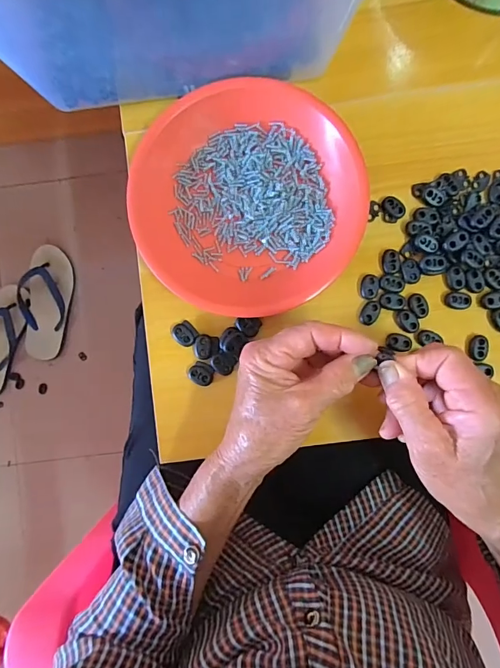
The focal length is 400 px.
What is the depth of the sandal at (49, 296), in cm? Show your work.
Endpoints: (54, 246), (32, 358)
Physical size: about 24.1 cm
Apparent size = sqrt((54 - 32)^2 + (358 - 246)^2) = 114 px
Distance from the camera = focal length * physical size / apparent size = 400 * 24.1 / 114 = 84.6 cm
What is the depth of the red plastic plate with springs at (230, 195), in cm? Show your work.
Endpoints: (126, 196), (369, 196)
Physical size: about 20.8 cm
Apparent size = 369 - 126 = 243 px
Distance from the camera = focal length * physical size / apparent size = 400 * 20.8 / 243 = 34.2 cm
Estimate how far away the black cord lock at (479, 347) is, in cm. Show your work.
Endpoints: (477, 334), (477, 363)
Physical size: about 2.4 cm
Apparent size = 363 - 334 = 29 px
Distance from the camera = focal length * physical size / apparent size = 400 * 2.4 / 29 = 33.1 cm
